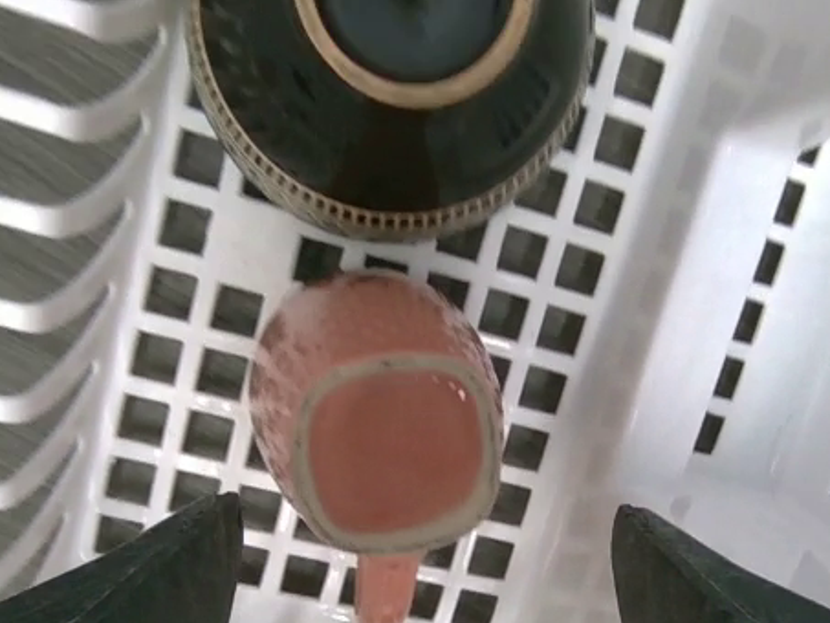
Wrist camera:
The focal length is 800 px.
- is the gripper left of the dish rack near [688, 286]?
- Yes.
- one word, left or right: which side of the mug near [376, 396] is the dish rack near [688, 286] on in the picture?
- Right.
- Vertically in the frame, which direction is the mug from the dish rack near [688, 286]: down or up?
- Down.
